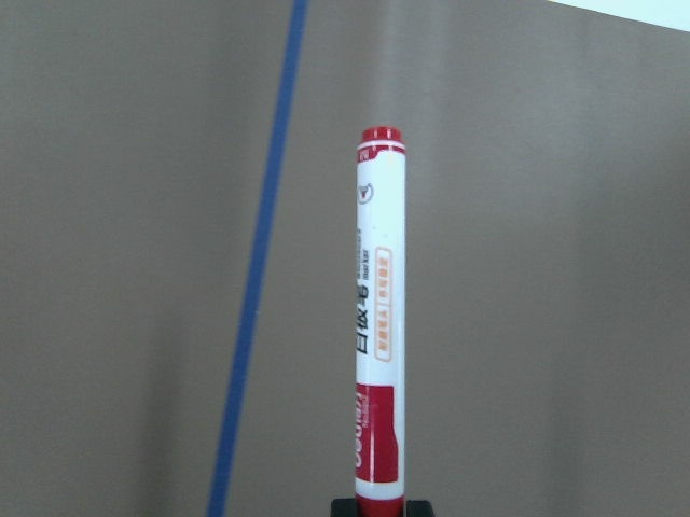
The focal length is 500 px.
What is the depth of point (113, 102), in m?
0.318
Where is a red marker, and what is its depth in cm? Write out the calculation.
Location: (380, 397)
Edges: (357, 321), (403, 321)
Apparent size = 403 - 357 = 46 px
Actual size: about 1.3 cm
Distance = focal length * actual size / apparent size = 500 * 1.3 / 46 = 14.1 cm
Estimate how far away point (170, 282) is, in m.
0.305
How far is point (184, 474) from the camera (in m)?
0.295
